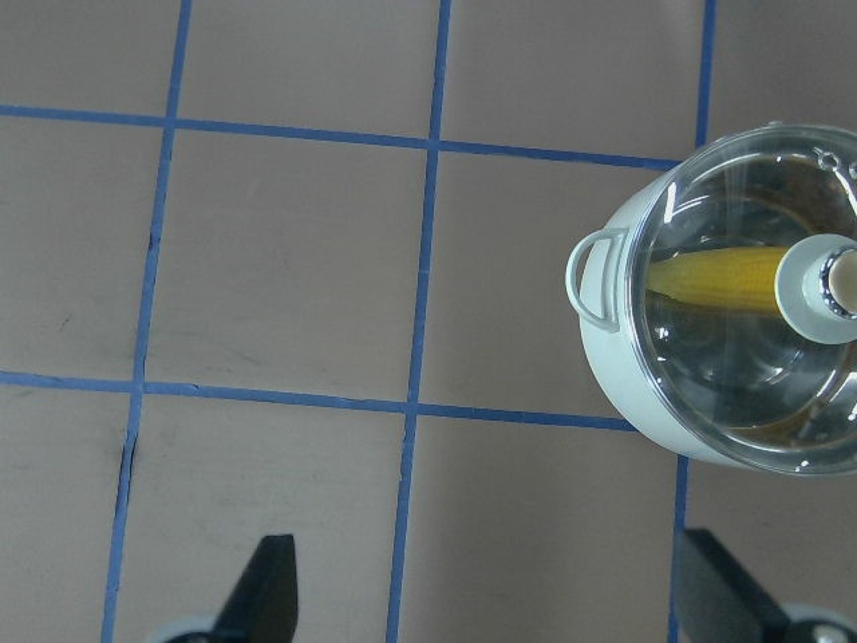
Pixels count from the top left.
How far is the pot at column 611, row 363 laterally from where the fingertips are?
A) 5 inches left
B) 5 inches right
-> B
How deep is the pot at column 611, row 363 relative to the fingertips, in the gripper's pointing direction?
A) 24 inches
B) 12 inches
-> B
